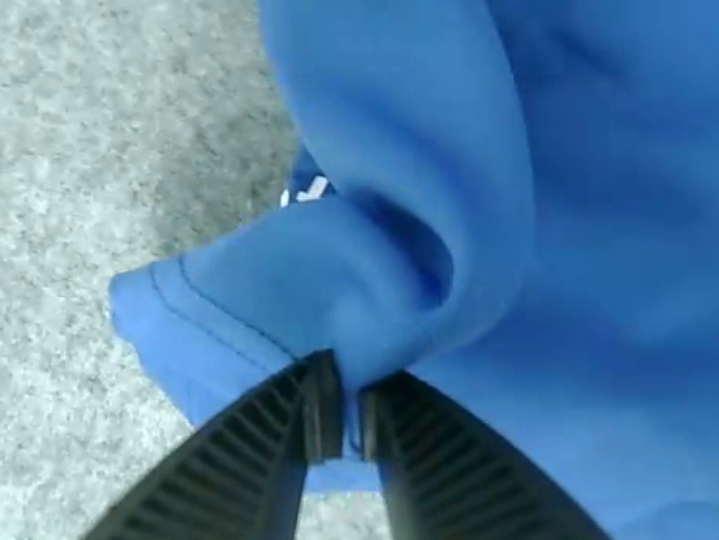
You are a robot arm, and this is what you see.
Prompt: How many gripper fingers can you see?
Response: Two

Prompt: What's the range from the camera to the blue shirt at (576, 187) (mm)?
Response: Around 148 mm.

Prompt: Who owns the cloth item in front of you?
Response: I can't tell who owns it from this photo.

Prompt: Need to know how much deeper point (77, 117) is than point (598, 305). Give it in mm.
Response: It's 28 mm farther away.

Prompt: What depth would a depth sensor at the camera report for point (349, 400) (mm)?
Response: Maybe 129 mm.

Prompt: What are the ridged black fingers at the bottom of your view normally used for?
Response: Gripping and holding objects

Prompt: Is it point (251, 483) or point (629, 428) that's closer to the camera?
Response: Point (251, 483).

